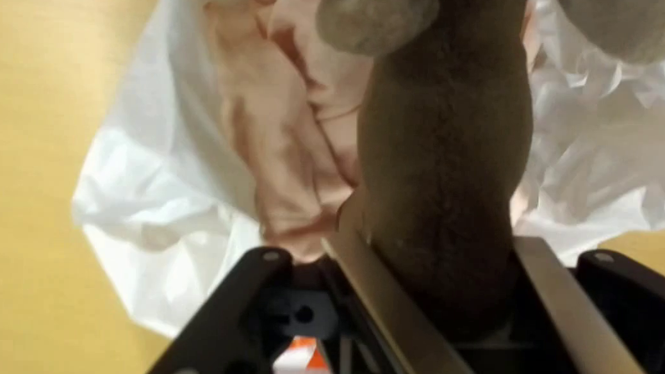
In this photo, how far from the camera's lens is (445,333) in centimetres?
9.3

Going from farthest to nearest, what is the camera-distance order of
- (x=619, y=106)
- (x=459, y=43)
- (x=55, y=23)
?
1. (x=55, y=23)
2. (x=619, y=106)
3. (x=459, y=43)

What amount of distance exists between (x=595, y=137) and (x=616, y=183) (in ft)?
0.088

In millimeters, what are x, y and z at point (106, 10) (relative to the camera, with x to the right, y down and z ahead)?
(-155, -121, 320)

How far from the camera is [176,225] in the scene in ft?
0.944

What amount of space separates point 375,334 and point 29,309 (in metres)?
0.584

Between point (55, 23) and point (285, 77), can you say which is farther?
point (55, 23)

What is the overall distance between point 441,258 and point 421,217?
0.011 m

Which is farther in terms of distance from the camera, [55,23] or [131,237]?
[55,23]

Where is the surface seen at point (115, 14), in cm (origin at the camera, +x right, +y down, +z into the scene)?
(-14.9, -11.9, 32.0)

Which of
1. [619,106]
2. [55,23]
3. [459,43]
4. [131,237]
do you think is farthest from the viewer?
[55,23]

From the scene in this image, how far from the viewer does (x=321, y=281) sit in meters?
0.114

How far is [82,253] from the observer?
46.7 centimetres

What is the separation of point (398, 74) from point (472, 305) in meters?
0.056

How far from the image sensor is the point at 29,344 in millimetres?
585

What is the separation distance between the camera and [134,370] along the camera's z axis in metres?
0.561

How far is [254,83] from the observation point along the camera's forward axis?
0.274 meters

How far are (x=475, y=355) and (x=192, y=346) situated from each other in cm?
5.1

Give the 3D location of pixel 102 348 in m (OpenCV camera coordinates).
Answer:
(-0.265, 0.186, 0.550)

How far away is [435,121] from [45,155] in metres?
0.409

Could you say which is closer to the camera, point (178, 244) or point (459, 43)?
point (459, 43)

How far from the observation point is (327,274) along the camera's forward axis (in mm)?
116

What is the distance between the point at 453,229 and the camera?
0.355 ft
